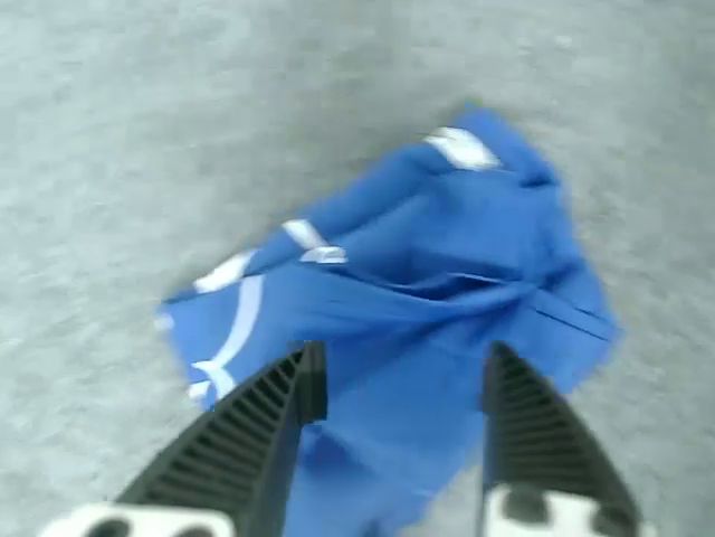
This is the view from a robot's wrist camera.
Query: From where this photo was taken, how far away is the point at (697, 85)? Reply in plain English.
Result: Depth: 240 millimeters.
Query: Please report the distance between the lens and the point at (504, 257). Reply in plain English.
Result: Maybe 207 millimeters.
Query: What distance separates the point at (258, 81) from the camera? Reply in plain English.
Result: 236 millimeters.
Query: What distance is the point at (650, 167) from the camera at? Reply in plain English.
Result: Maybe 239 millimeters.
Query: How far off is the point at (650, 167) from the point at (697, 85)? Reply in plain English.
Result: Roughly 46 millimeters.
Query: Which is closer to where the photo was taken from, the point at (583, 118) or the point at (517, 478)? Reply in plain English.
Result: Pretty sure it's the point at (517, 478).
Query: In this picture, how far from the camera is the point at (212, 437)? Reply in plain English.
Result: 95 millimeters from the camera.
